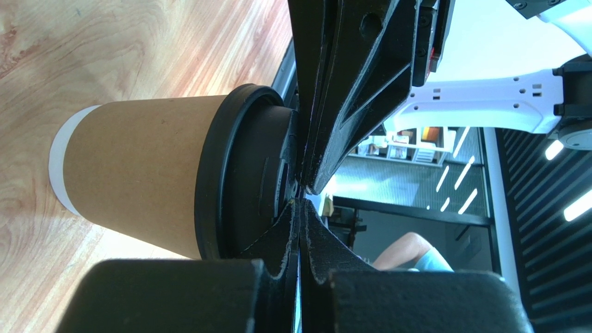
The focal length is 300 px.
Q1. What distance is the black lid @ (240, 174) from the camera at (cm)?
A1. approximately 11.0 cm

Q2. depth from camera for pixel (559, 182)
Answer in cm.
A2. approximately 286.3 cm

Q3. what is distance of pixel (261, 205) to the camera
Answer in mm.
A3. approximately 109 mm

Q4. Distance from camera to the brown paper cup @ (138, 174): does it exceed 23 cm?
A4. no

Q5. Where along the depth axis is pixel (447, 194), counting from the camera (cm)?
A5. approximately 409.9 cm

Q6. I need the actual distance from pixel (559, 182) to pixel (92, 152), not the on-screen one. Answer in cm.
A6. approximately 377.2 cm

